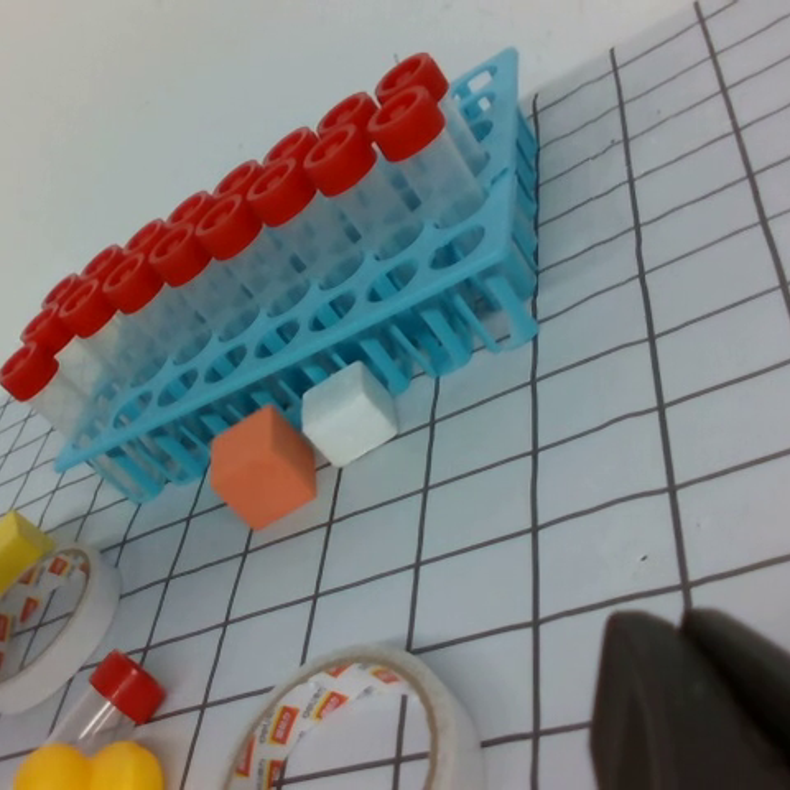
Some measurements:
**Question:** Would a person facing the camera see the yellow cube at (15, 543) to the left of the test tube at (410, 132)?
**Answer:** No.

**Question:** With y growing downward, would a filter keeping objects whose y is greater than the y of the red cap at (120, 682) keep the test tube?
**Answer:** No.

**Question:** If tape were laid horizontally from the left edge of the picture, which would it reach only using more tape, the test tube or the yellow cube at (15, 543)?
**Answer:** The test tube.

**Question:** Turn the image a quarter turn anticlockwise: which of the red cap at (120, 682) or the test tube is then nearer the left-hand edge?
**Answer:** The test tube.

